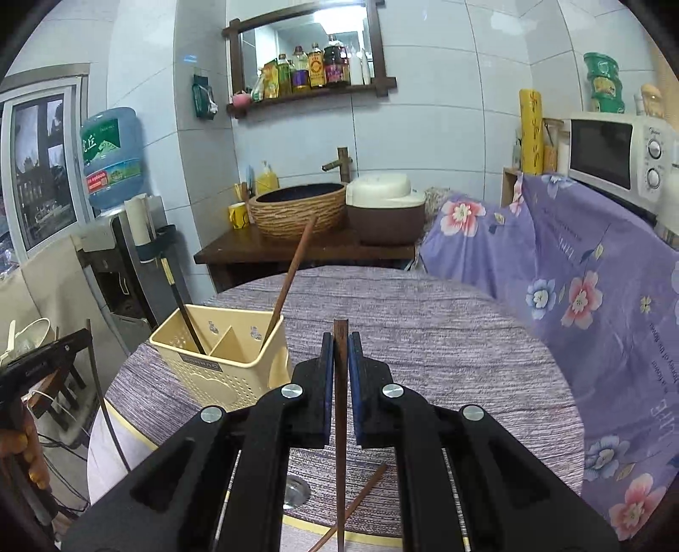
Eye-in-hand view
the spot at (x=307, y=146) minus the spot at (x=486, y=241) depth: 42.2 cm
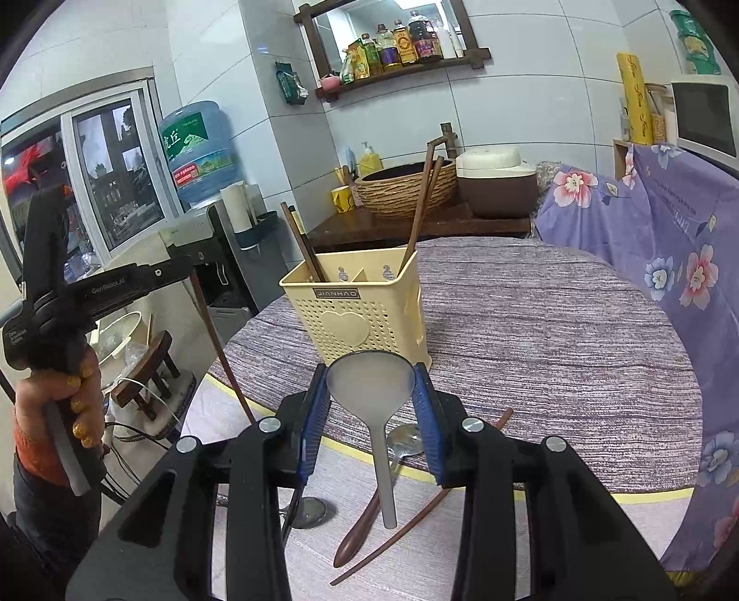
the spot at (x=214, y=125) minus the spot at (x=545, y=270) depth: 35.7 cm
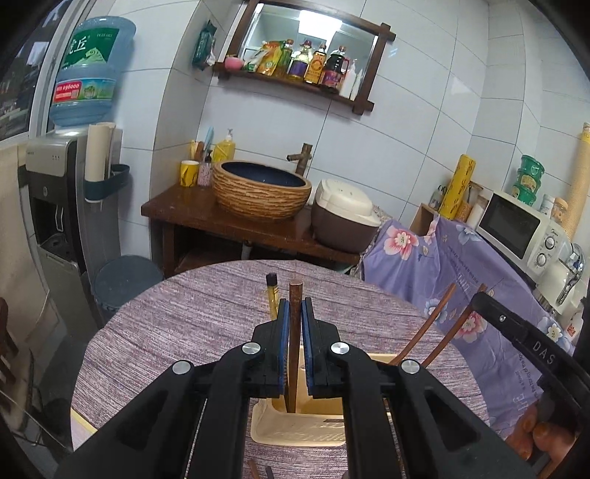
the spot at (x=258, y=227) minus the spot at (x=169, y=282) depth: 33.2 cm
